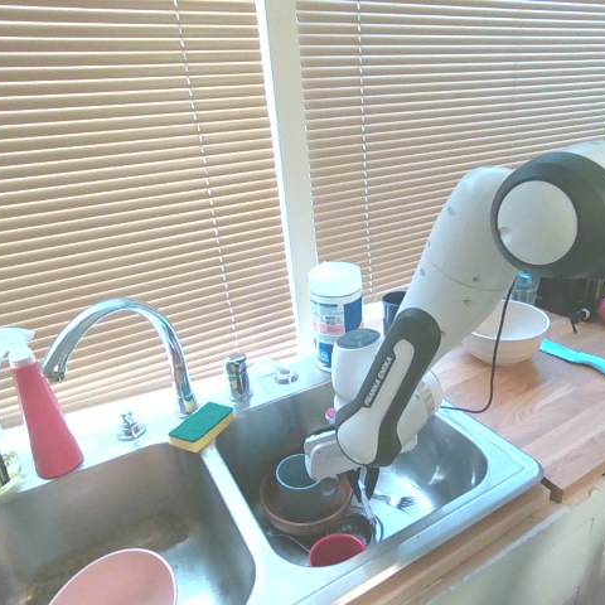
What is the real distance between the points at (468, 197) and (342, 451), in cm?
49.4
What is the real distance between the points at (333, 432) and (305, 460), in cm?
6.9
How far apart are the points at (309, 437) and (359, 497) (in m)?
0.176
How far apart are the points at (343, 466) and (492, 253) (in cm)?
48.5
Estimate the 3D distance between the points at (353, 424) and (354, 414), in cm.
1.4
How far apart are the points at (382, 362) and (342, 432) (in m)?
0.131
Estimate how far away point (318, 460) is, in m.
0.816
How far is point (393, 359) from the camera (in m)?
0.594
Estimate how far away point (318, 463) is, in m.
0.818
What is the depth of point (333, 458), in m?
0.828
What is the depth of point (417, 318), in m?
0.568
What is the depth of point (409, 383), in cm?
59.3
